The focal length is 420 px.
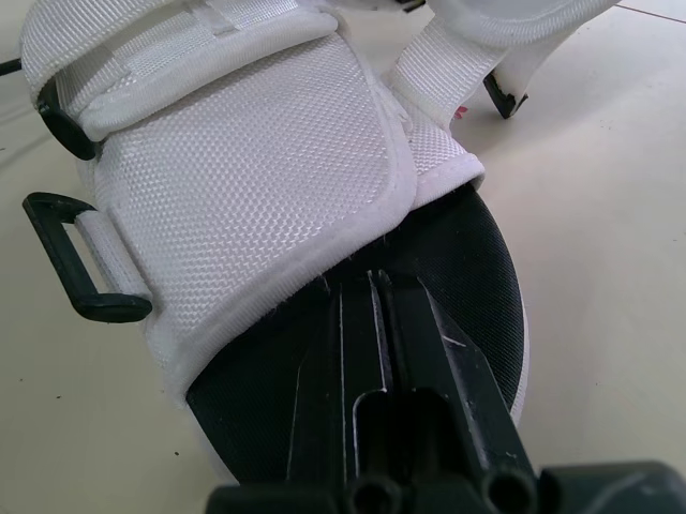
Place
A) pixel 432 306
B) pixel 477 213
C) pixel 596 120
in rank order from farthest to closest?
1. pixel 596 120
2. pixel 477 213
3. pixel 432 306

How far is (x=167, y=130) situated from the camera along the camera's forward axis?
9.1 centimetres

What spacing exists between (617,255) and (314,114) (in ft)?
0.329

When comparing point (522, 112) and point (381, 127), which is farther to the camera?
point (522, 112)

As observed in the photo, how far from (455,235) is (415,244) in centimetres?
1.1

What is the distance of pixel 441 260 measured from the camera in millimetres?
101

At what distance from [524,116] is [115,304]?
16.1 cm

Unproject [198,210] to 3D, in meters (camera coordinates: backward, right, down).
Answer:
(-0.084, -0.029, -0.009)

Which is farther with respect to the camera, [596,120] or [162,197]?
[596,120]

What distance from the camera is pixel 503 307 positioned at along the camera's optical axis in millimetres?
92

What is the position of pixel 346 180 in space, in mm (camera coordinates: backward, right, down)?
(-86, 1, -16)

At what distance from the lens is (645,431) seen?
96 mm

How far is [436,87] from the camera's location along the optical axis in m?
0.108

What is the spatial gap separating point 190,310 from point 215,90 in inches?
1.97

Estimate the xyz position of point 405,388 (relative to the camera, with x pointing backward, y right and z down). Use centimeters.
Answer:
(-6.1, 0.9, 1.9)

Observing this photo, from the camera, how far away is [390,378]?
6.2 centimetres

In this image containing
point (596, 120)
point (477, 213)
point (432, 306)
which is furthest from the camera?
point (596, 120)

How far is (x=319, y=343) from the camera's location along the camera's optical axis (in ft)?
0.248

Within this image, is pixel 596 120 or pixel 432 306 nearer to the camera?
pixel 432 306

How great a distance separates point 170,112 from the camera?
9.3 cm

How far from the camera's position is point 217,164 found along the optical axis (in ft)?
0.286

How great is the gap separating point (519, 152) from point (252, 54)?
4.22 inches
